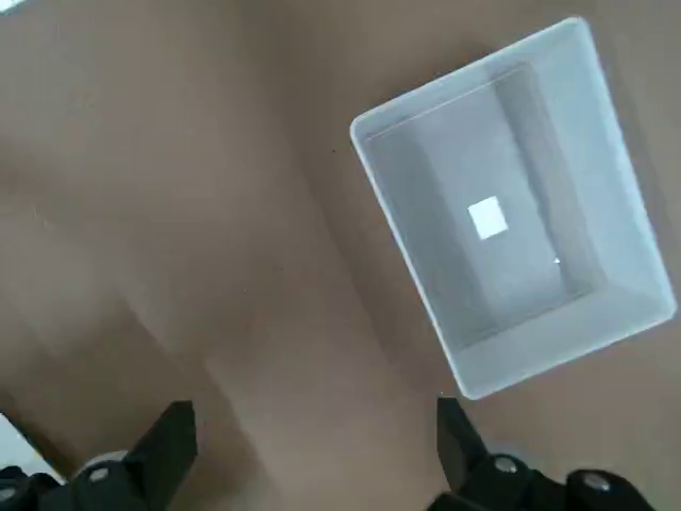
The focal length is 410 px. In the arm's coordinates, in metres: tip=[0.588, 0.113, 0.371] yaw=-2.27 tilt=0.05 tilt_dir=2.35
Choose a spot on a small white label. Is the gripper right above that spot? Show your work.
Small white label: pixel (487, 217)
Spot straight below the gripper: (337, 254)
Error right in the image ≈ 0.185 m
Error up in the image ≈ 0.042 m
Image right, in the arm's axes = (cos(yaw), sin(yaw)) = (cos(-2.27), sin(-2.27)) = (-0.644, -0.765)
Image up, in the arm's axes = (-sin(yaw), cos(yaw)) = (0.765, -0.644)
Move = error right · image right + error up · image up = 0.185 · (-0.644, -0.765) + 0.042 · (0.765, -0.644) = (-0.087, -0.169) m
New position = tip + move = (0.588, 0.113) + (-0.087, -0.169) = (0.501, -0.056) m
Length of the move = √((-0.087)² + (-0.169)²) = 0.190 m
Lined up (within 0.02 m)? 0.190 ≥ 0.02, so no
